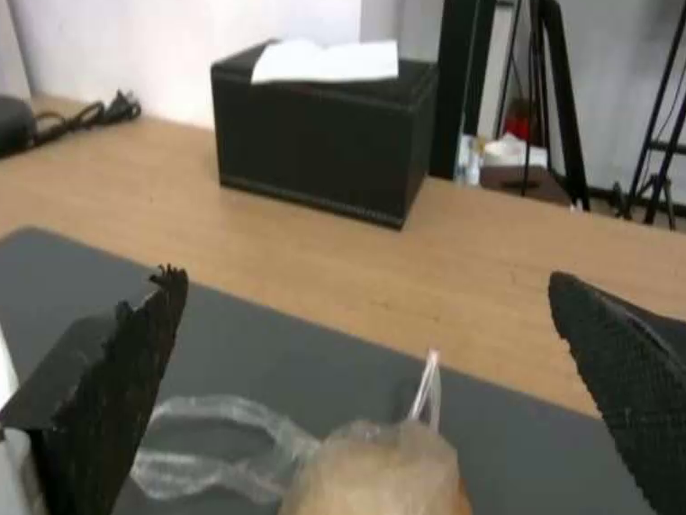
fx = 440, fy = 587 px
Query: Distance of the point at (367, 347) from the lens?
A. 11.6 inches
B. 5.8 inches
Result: A.
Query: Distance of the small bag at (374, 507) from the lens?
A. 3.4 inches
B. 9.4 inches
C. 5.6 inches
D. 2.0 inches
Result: C.
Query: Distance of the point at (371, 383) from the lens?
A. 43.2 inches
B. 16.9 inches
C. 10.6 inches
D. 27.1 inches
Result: C.
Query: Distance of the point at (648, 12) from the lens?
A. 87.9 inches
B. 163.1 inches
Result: A.
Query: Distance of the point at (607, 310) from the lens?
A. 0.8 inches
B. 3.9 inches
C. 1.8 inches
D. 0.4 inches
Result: B.
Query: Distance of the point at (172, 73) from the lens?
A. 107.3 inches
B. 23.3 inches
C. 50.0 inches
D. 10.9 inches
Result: B.
